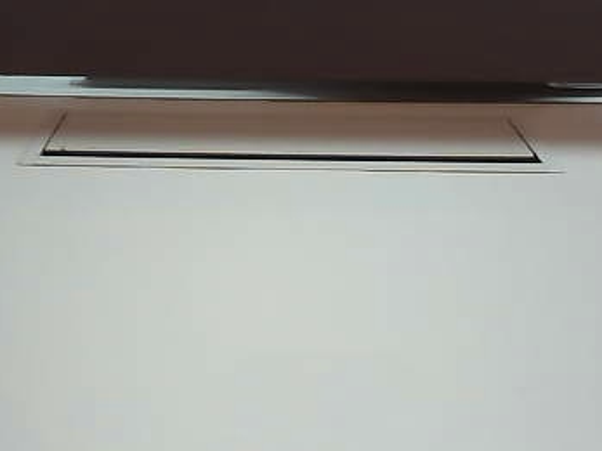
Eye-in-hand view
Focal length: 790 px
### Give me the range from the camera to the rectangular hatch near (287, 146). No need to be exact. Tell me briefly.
It's roughly 0.62 m from the lens.

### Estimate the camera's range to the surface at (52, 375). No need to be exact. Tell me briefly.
I'd estimate 0.36 m.

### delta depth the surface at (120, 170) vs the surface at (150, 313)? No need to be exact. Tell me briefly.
The surface at (120, 170) is 0.16 m farther back.

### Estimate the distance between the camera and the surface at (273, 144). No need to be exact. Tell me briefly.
0.62 m.

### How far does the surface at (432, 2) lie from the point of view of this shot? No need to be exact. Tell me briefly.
The camera is 0.67 m from the surface at (432, 2).

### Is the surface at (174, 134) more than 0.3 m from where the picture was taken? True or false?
true

